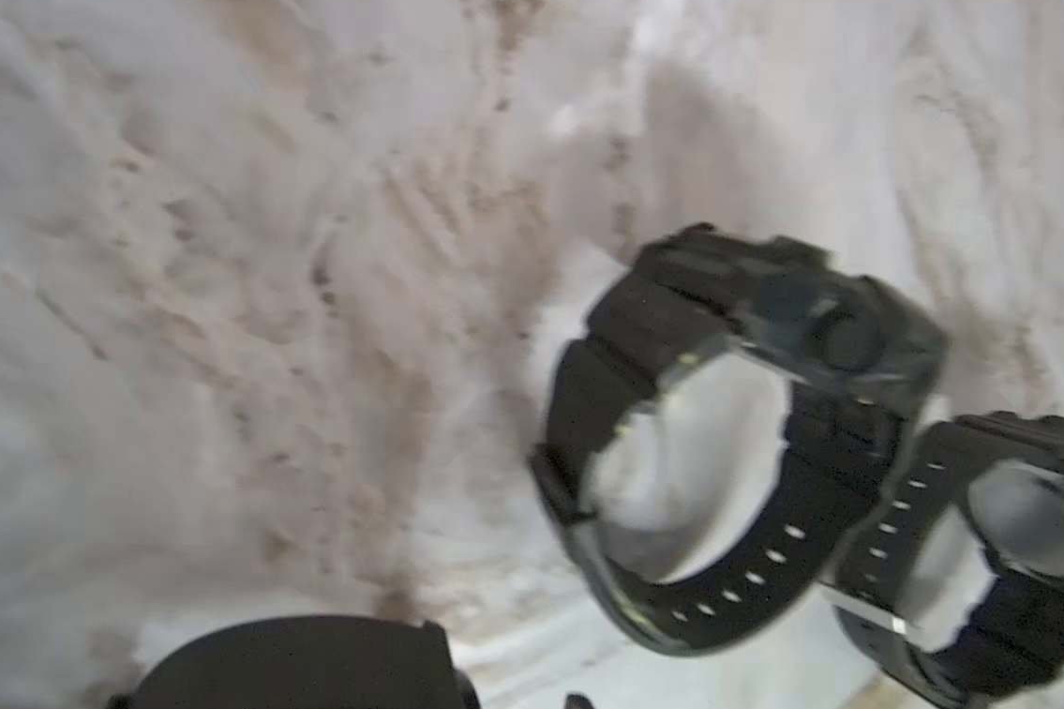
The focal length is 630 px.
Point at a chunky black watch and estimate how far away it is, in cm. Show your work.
Position in the image: (710, 294)
Opposite edges: (599, 603), (830, 269)
Apparent span = √((830 - 599)² + (603 - 269)²) = 406 px
Physical span ≈ 6.6 cm
Depth = focal length · physical span / apparent span = 630 · 6.6 / 406 = 10.2 cm
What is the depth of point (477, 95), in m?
0.119
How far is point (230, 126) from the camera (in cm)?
10.1
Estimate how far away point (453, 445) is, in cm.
12.4
